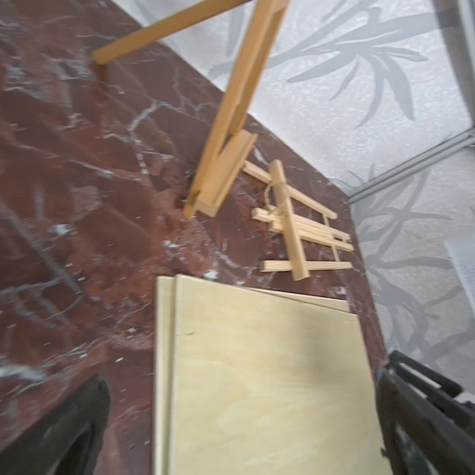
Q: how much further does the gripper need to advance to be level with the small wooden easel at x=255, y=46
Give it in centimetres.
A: Approx. 22.9 centimetres.
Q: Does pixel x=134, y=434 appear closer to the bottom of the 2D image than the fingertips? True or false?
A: True.
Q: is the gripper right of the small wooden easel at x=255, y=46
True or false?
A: false
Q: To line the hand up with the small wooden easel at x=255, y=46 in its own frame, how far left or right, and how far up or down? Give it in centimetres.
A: Right by 1.3 centimetres and up by 12.3 centimetres.
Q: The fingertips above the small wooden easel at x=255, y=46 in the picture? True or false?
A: False.
